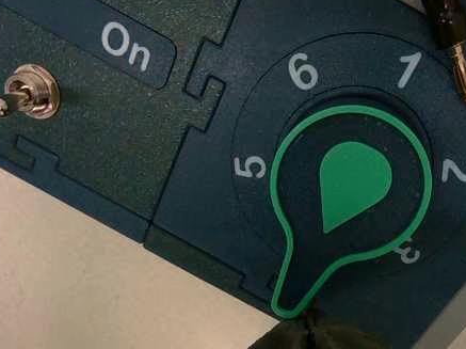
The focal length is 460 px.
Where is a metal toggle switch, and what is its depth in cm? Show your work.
Position in the image: (31, 97)
Endpoints: (23, 112), (26, 65)
Apparent span = √((26 - 23)² + (112 - 65)²) = 47 px
Actual span ≈ 1.5 cm
Distance = focal length · actual span / apparent span = 460 · 1.5 / 47 = 14.7 cm
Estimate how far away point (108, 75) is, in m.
0.14
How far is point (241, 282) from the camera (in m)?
0.16
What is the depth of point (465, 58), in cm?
11.7
